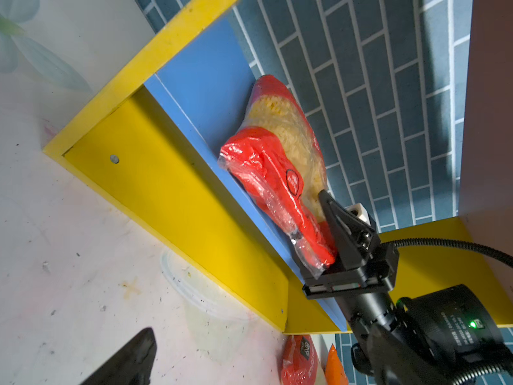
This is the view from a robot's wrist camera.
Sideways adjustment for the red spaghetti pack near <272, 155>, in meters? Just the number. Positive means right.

0.011

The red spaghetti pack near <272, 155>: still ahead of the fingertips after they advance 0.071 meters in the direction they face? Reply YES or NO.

YES

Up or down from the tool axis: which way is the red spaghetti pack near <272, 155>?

up

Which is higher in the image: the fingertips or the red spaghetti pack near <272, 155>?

the red spaghetti pack near <272, 155>

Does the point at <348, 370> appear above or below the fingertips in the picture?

below

